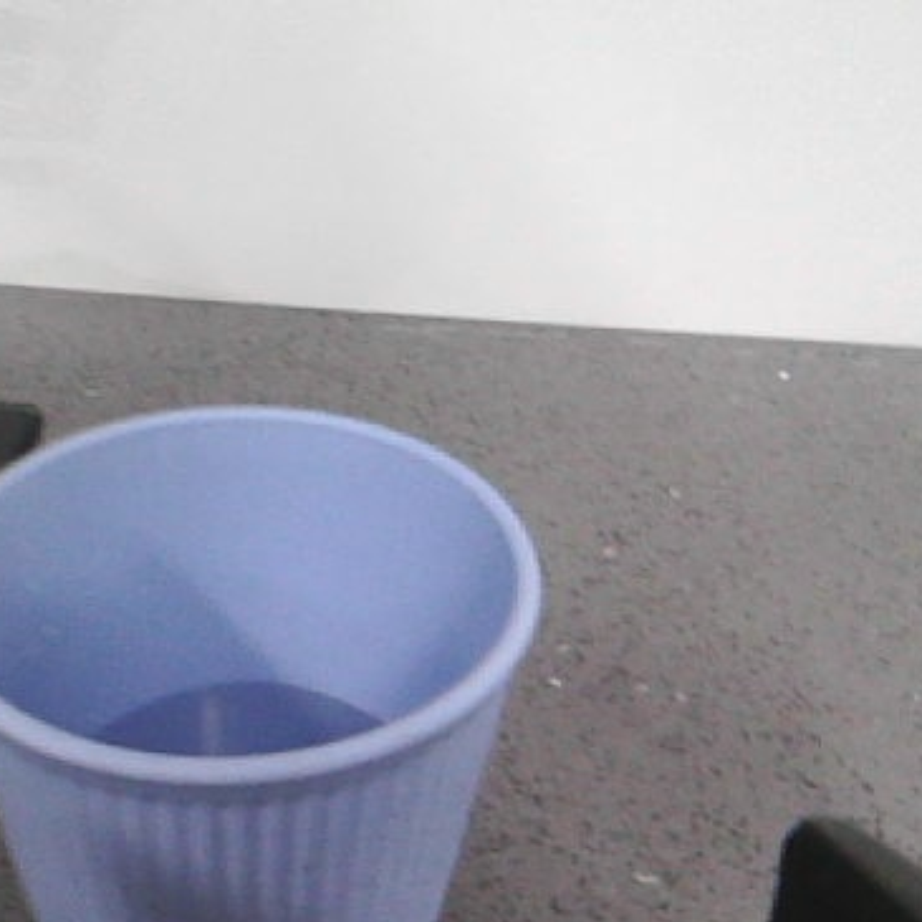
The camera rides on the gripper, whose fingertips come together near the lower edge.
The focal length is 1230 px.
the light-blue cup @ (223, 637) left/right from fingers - Left by 0.019 m
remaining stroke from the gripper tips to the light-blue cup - 0.098 m
